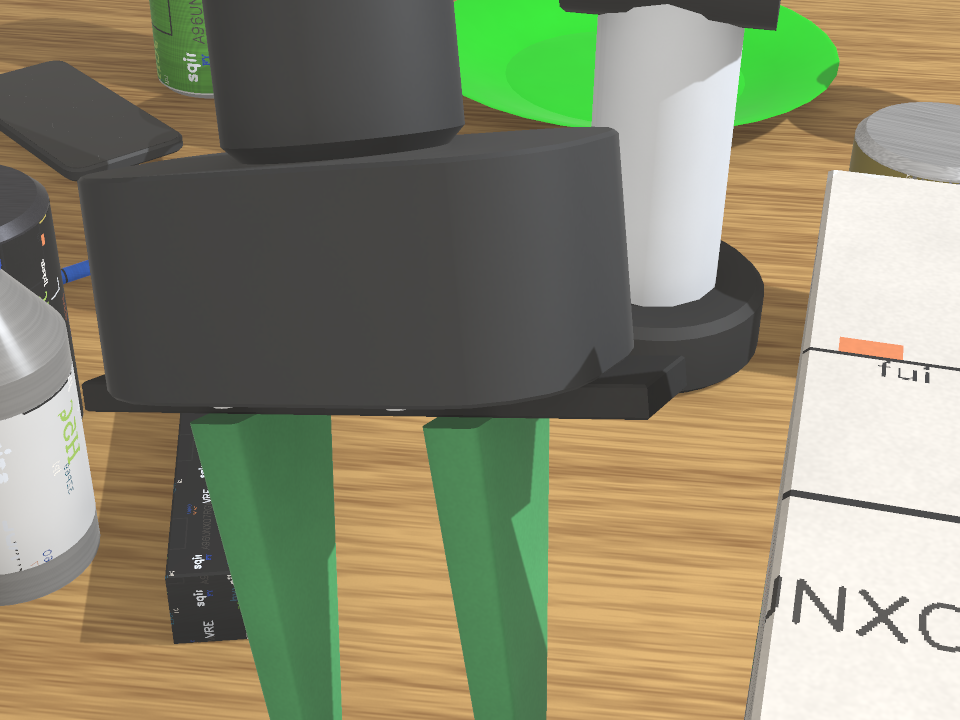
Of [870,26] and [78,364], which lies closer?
[78,364]

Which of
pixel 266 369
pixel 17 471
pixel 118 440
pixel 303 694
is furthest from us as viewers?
pixel 118 440

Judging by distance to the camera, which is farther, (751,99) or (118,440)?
(751,99)

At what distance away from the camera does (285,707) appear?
11.47 inches

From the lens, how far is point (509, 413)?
0.838 ft

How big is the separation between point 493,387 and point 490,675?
2.37 inches

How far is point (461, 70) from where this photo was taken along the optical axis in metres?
0.94

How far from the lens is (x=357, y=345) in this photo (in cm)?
24.3

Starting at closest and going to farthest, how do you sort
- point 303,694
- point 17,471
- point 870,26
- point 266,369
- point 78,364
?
point 266,369
point 303,694
point 17,471
point 78,364
point 870,26

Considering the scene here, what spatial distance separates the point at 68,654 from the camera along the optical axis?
0.53m

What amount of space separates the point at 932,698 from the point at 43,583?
463 mm

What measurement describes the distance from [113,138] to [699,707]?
51.5cm

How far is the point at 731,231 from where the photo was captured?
0.80 meters

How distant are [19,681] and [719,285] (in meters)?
0.34

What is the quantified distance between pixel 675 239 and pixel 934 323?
455mm

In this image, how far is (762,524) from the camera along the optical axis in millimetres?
598

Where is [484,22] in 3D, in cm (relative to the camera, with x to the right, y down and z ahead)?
(0.3, -22.5, 100.8)

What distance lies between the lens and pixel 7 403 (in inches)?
20.09

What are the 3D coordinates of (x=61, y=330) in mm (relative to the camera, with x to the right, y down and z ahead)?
(-147, -10, 532)

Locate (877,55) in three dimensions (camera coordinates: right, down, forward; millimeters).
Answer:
(265, -203, 1008)

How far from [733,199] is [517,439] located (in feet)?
1.93

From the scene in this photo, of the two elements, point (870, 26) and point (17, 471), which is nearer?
point (17, 471)

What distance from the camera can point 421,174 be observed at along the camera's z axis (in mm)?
233
